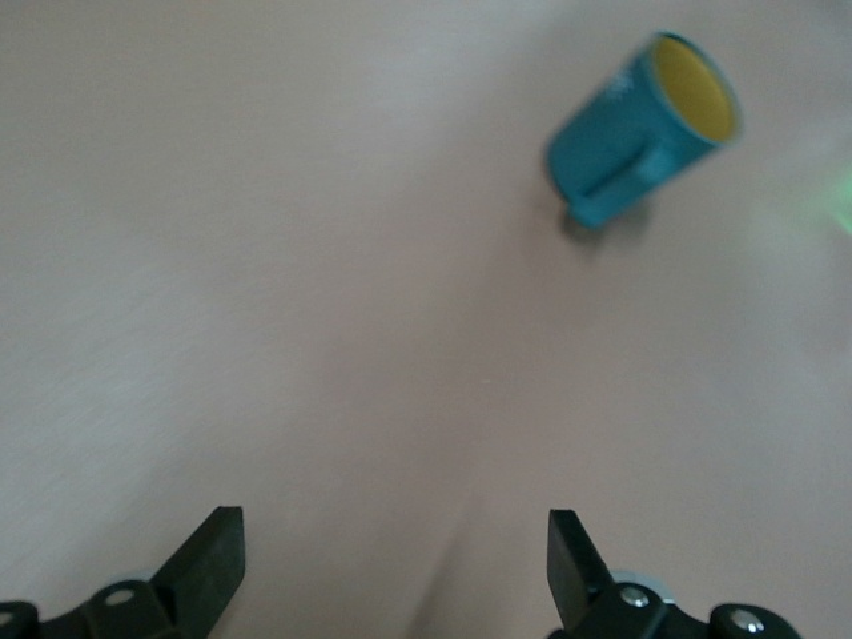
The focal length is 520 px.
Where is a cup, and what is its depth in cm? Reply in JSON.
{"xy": [667, 109], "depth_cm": 28.7}
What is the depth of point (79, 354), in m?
0.204
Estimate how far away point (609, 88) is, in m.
0.319
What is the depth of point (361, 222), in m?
0.284
